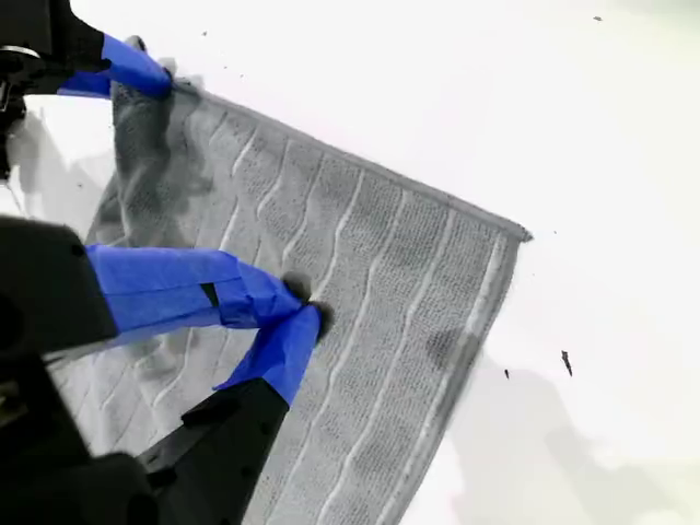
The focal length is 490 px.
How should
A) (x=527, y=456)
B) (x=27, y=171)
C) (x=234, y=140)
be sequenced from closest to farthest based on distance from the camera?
(x=527, y=456), (x=234, y=140), (x=27, y=171)

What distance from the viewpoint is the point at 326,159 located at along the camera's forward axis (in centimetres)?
24.1

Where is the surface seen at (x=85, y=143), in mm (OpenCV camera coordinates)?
(-215, -94, 398)

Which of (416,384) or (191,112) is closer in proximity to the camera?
(416,384)

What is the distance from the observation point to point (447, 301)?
20.6 cm

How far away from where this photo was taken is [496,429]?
7.72 inches

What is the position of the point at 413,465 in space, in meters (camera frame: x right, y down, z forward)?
(0.026, 0.088, 0.213)

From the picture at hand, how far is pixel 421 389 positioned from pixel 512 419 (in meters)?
0.038

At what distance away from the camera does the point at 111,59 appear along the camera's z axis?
26.4cm

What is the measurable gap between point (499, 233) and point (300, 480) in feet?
0.505

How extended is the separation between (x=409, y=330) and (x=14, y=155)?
1.501 ft

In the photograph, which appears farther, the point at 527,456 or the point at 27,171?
the point at 27,171

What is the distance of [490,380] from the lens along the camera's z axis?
0.196 meters

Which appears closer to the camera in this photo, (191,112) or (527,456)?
(527,456)

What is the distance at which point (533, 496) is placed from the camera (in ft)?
0.618

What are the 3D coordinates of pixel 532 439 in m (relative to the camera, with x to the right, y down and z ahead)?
(0.068, 0.067, 0.188)

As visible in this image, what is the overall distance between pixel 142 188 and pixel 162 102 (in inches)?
2.20

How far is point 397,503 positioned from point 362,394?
4.9 cm

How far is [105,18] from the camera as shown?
0.366 meters

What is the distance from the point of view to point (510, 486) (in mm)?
194

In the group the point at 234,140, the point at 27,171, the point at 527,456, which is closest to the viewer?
the point at 527,456

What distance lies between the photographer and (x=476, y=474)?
0.201 m

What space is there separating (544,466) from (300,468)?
0.117 metres
